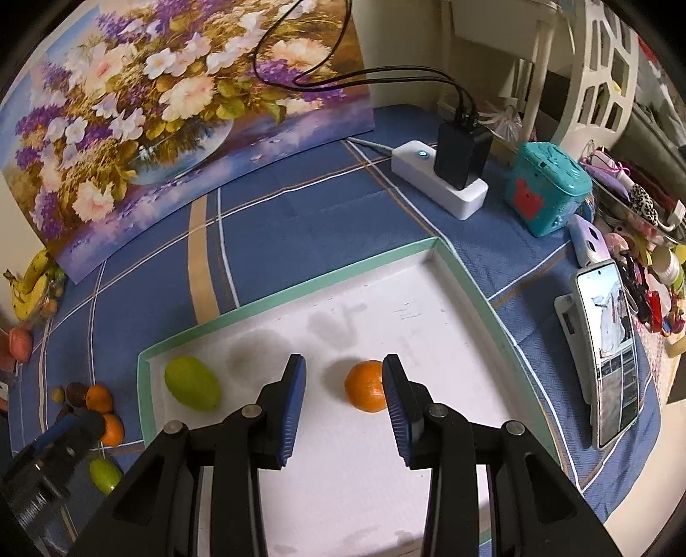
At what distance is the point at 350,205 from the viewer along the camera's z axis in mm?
267

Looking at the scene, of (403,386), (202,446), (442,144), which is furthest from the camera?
(442,144)

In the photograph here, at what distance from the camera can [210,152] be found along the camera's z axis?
279 mm

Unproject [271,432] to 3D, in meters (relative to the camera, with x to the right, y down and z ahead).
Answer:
(-0.021, 0.042, 0.070)

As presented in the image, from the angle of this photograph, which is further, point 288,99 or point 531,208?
point 288,99

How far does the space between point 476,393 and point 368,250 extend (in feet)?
0.502

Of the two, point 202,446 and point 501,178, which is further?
point 501,178

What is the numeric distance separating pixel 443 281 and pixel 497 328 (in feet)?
0.211

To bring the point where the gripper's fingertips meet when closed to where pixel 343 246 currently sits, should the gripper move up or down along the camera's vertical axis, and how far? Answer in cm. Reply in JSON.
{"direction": "up", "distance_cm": 8.1}

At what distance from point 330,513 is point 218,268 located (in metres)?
0.240

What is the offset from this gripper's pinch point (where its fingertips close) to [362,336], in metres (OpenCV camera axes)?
(0.015, -0.004, 0.071)

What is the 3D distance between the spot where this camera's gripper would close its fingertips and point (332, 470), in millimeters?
91

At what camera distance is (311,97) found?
0.908ft

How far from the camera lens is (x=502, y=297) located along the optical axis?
0.201 m

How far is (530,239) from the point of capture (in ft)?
0.734

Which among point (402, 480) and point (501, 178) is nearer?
point (402, 480)

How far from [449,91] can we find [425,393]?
53.7 cm

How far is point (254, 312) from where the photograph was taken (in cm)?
20.0

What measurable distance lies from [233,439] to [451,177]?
26.8 cm

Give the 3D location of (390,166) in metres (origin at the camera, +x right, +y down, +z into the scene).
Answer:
(0.061, -0.160, 0.297)

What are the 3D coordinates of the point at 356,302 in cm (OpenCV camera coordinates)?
(1.2, 0.7, 21.3)

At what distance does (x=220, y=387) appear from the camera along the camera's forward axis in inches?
7.47

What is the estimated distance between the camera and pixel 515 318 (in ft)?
0.626

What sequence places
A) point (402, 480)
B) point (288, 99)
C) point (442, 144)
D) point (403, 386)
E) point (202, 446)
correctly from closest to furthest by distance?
point (202, 446), point (403, 386), point (402, 480), point (442, 144), point (288, 99)

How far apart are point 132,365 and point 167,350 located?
0.073 meters

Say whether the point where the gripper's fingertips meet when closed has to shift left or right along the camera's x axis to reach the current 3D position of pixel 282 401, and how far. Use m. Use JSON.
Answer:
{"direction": "left", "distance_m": 0.021}

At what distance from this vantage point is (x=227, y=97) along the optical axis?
0.237m
